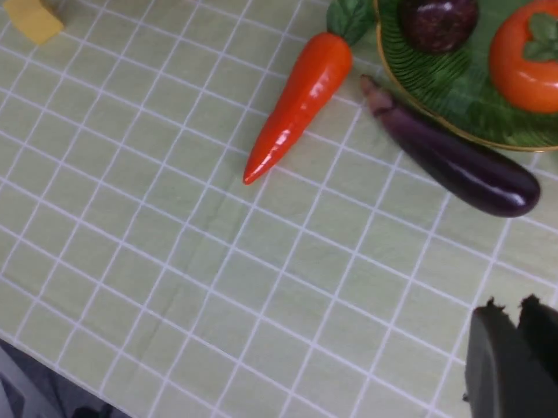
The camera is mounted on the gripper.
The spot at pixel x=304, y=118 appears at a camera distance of 0.436 m.
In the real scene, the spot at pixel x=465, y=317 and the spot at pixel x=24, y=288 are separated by 0.384 m, point to point.
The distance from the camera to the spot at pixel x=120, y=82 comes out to 0.522 m.
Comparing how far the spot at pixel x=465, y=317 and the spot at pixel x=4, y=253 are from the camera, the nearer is the spot at pixel x=465, y=317.
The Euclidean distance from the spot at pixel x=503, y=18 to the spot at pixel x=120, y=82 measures 0.354 m.
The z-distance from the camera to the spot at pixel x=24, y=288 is 0.491 m.
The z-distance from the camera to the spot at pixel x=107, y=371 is 0.450 m.
